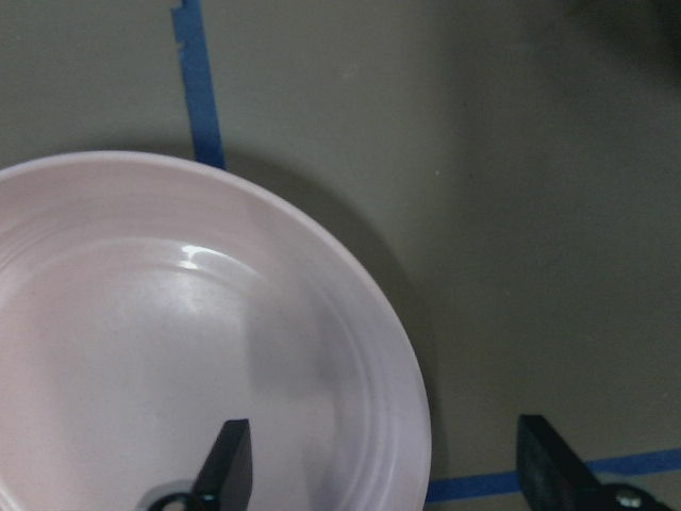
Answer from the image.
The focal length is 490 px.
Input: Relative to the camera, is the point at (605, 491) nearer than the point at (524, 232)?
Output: yes
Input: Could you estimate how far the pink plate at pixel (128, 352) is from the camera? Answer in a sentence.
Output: In camera coordinates, the pink plate at pixel (128, 352) has a depth of 17.9cm.
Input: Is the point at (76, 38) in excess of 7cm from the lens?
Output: yes
